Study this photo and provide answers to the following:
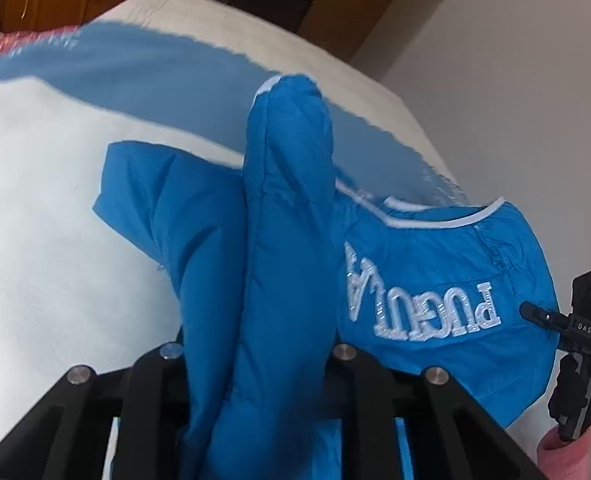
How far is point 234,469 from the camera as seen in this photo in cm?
6.5

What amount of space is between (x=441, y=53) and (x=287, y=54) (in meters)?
1.352

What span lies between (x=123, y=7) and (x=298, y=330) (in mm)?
700

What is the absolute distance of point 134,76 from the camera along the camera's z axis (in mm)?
299

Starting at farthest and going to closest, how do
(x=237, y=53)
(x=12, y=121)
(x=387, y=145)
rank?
(x=387, y=145), (x=237, y=53), (x=12, y=121)

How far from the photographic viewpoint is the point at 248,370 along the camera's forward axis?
8.0 centimetres

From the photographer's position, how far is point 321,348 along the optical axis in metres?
0.089

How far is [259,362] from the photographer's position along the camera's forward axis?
8.2 centimetres

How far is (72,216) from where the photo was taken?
176mm

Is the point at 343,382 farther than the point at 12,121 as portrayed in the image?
No

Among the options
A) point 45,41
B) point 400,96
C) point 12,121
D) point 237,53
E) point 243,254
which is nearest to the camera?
point 243,254

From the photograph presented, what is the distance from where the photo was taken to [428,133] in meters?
1.482

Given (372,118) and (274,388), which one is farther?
(372,118)

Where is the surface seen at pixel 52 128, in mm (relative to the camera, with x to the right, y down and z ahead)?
(-213, -97, 195)

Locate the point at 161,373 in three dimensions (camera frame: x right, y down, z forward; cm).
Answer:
(-3.4, 3.6, 7.0)

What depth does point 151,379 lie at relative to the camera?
2.64 inches

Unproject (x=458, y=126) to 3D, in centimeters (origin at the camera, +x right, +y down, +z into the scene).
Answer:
(83.6, -54.8, 131.5)

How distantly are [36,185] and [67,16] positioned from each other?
195.0 centimetres

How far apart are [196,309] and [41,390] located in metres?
0.129

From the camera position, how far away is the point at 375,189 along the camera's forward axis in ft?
1.484

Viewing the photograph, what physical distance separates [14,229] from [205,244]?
166 millimetres

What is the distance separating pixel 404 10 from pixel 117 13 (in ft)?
7.251

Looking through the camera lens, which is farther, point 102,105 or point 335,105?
point 335,105
